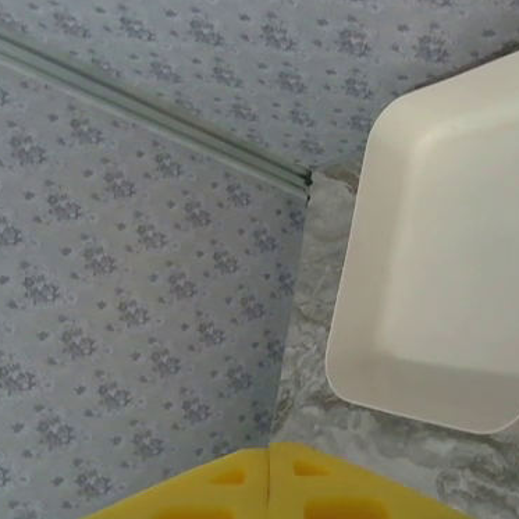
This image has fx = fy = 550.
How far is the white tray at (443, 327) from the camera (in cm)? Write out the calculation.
Physical size ≈ 36.5 cm
Opposite edges: (448, 426), (452, 79)
Size in the image = sqrt((452 - 448)^2 + (426 - 79)^2) = 347 px
Distance = focal length * physical size / size in the image = 550 * 36.5 / 347 = 57.9 cm
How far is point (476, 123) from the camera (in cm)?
62.8
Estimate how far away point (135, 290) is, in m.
0.778
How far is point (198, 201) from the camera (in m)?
0.853
